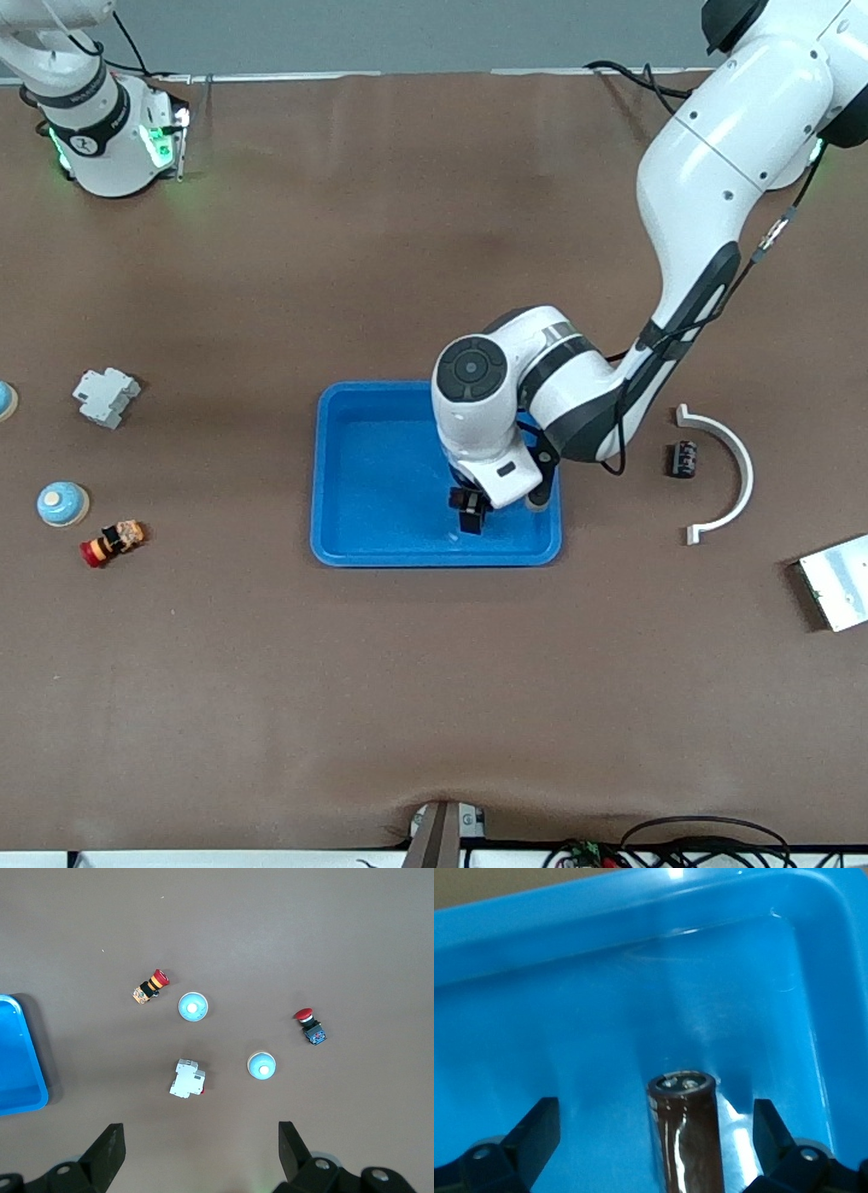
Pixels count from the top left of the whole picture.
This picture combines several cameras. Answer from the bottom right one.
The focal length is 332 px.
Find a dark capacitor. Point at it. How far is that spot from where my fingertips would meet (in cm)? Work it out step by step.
Where the fingertips would meet: at (656, 1116), depth ≈ 16.4 cm
Dark capacitor: at (687, 1133), depth ≈ 13.2 cm
Ahead = object depth - fingertip depth = 13.2 - 16.4 = -3.2 cm
Right of the fingertips ≈ 1.5 cm
Down from the fingertips ≈ -0.5 cm
Straight-line distance = √(ahead² + right² + down²) = √((-3.2)² + 1.5² + (-0.5)²) = 3.6 cm
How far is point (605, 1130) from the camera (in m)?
0.156
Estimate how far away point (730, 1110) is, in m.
0.158
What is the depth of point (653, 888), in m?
0.121
